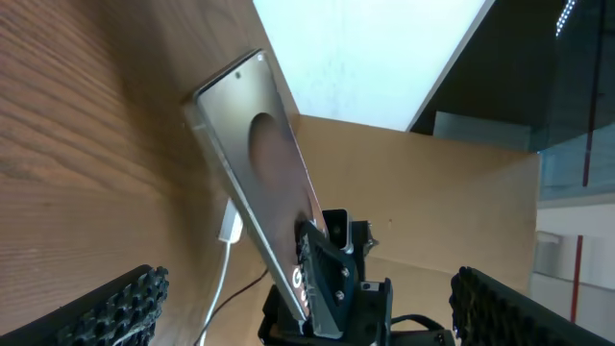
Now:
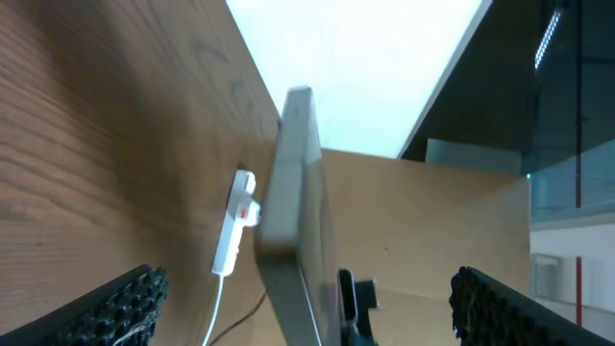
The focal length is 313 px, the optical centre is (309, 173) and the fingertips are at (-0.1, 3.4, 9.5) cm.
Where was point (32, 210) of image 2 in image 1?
[38, 169]
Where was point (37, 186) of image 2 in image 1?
[43, 145]
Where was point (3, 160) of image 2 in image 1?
[5, 116]
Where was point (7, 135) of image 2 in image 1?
[7, 89]
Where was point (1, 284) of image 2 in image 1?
[12, 243]
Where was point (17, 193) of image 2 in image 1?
[22, 151]
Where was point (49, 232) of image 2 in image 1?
[57, 192]
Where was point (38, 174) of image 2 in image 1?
[43, 133]
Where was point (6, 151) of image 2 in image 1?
[7, 106]
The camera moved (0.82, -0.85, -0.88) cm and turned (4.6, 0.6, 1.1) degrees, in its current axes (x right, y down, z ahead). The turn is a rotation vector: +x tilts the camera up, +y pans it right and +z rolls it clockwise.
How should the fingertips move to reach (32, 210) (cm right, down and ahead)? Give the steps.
In image 1: (38, 169)
Lens distortion: small
With the camera's turn undone = (38, 169) rotated by (-4.6, -0.6, -1.1) degrees = (32, 200)
Shift in y = 200 − 210 = -10 px
Pixels from centre = 200 − 173 = 27 px
Depth = (focal length × move down − pixels from centre × move ahead) / shift = (313 × (-0.85) − 27 × (-0.88)) / (-10) = (-266.05 − (-23.76)) / (-10) = -242.29 / (-10) = 24.2 cm
Right of the camera ≈ -21.8 cm
Down from the camera ≈ 2.9 cm
Offset = (right, down, depth) − fingertips = (-21.8, 2.9, 24.2) − (-0.1, 3.4, 9.5) = (-21.7, -0.5, 14.7) cm
Between the fingers? no
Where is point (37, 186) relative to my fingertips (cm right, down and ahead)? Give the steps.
In image 1: (43, 145)
Lens distortion: small, but the parallax is too slight for a reliable depth
Estimated depth ≈ 23.9 cm
Right of the camera ≈ -21.1 cm
Down from the camera ≈ 1.1 cm
Offset = (right, down, depth) − fingertips = (-21.1, 1.1, 23.9) − (-0.1, 3.4, 9.5) = (-21.0, -2.3, 14.4) cm
Between the fingers? no
